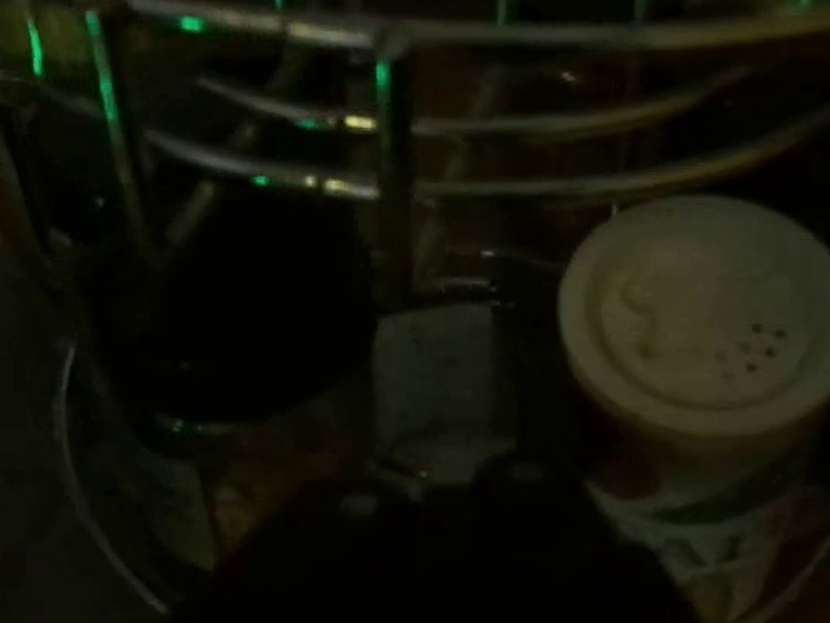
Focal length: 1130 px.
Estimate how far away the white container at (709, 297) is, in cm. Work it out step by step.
Actual span ≈ 3.3 cm
Edge pixels: (566, 353), (810, 445)
Apparent span = √((810 - 566)² + (445 - 353)²) = 261 px
Distance = focal length · actual span / apparent span = 1130 · 3.3 / 261 = 14.3 cm
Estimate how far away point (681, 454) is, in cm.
14.4
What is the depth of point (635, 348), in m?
0.147
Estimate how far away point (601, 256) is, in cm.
15.7
